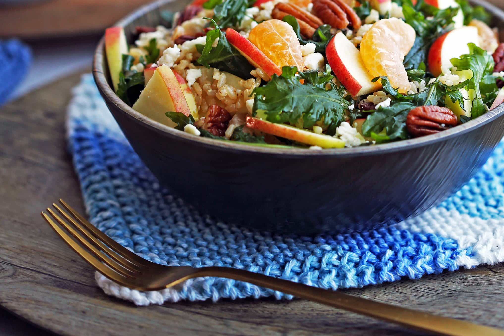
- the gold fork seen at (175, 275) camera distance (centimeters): 46.0
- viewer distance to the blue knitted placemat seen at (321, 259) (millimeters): 475
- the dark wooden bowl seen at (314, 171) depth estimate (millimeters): 450
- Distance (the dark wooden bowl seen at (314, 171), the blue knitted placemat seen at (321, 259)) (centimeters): 4.5
